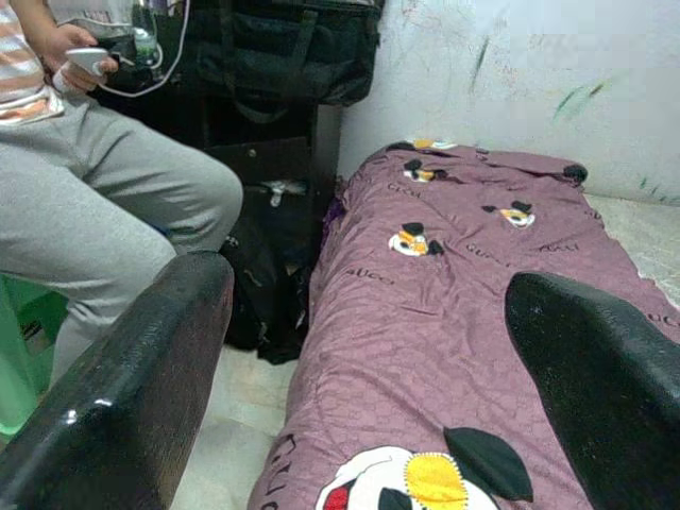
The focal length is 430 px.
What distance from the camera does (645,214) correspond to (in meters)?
1.29

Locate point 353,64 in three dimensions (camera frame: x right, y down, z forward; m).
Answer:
(0.023, -0.444, 1.004)

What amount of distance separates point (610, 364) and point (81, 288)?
0.69 m

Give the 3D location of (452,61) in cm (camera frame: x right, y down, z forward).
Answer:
(32.3, -57.9, 128.5)

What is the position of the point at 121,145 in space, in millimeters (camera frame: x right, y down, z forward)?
(-405, -202, 789)

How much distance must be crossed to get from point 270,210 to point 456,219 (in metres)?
0.51

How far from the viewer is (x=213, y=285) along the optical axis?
8.6 cm

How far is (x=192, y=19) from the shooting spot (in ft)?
3.21

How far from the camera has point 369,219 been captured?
1010 millimetres

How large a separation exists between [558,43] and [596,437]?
144.2 cm

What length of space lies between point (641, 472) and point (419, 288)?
2.422 feet

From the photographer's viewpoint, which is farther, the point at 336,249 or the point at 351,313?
the point at 336,249

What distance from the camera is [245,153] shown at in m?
1.12

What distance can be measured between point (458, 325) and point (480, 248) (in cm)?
28.8

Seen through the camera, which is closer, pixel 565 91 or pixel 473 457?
pixel 473 457

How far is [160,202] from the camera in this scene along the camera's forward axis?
815 mm

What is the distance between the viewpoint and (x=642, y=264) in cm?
100.3

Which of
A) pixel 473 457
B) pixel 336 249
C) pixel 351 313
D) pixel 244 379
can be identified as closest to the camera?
pixel 473 457

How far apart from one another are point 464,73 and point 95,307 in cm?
116.6

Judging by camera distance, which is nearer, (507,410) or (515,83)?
(507,410)

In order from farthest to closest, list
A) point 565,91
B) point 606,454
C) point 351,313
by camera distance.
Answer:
point 565,91
point 351,313
point 606,454

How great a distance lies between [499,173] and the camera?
1.27m

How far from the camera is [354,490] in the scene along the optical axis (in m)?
0.45
